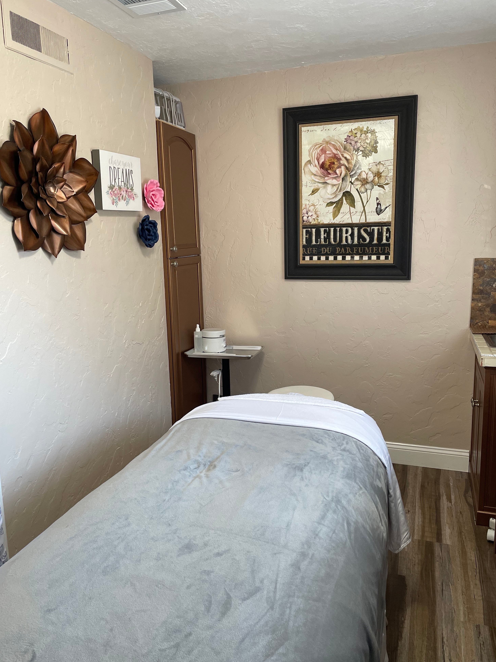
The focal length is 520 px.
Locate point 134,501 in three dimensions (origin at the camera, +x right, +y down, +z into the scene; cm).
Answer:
(-34, 52, 157)

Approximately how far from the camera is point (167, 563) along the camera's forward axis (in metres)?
1.30

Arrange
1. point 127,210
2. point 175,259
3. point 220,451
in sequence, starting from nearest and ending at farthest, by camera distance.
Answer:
1. point 220,451
2. point 127,210
3. point 175,259

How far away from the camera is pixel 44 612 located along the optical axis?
3.81 feet

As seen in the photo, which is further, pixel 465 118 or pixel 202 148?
pixel 202 148

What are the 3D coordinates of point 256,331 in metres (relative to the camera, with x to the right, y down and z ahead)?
(0.06, 0.00, 3.54)

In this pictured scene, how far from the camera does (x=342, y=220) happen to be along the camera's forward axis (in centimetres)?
322

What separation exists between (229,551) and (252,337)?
89.8 inches

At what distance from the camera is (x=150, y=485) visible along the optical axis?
1.67 m

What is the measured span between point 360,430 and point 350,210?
1.62 m

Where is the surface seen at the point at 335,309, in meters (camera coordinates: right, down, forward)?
(0.57, -0.14, 3.33)

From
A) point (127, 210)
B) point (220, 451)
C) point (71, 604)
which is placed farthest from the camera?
point (127, 210)

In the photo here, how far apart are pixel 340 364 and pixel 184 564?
2.25 meters

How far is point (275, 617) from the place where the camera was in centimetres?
113

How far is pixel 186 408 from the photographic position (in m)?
3.45

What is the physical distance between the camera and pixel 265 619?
1.12 metres

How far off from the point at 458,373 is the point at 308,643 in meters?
2.40

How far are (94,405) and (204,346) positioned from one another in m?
0.93

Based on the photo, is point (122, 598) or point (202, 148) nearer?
point (122, 598)

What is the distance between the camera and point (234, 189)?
11.2 feet

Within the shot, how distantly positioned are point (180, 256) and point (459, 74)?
6.31 feet

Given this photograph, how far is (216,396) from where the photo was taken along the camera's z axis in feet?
11.9

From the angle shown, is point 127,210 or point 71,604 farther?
point 127,210
